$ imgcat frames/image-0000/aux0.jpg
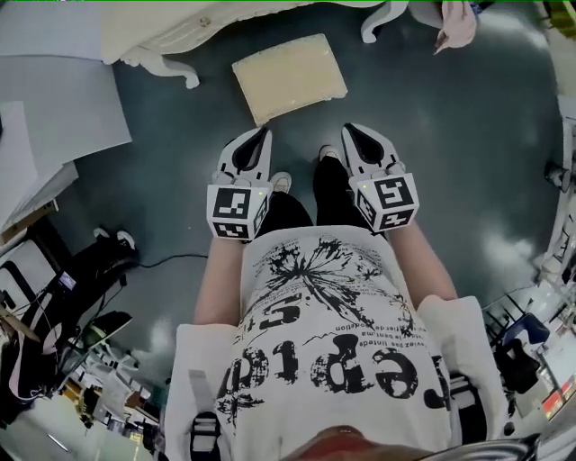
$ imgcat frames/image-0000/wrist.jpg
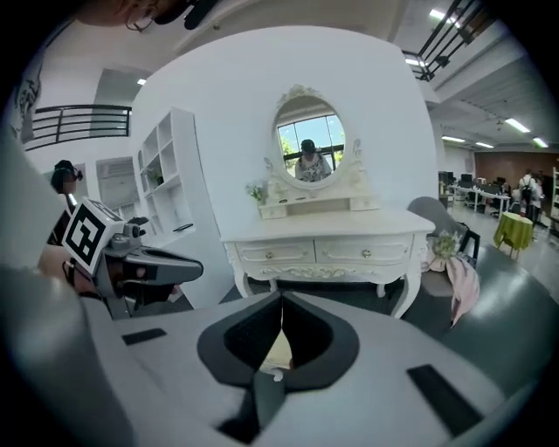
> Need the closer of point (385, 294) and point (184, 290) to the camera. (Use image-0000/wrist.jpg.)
point (385, 294)
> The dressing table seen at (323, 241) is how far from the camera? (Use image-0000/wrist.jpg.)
48.3 cm
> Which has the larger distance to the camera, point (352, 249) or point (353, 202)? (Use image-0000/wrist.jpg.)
point (353, 202)
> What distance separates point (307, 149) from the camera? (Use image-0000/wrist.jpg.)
73.4 cm
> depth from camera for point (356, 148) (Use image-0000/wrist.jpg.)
62.2 cm
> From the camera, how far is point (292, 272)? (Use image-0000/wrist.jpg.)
56.2 cm
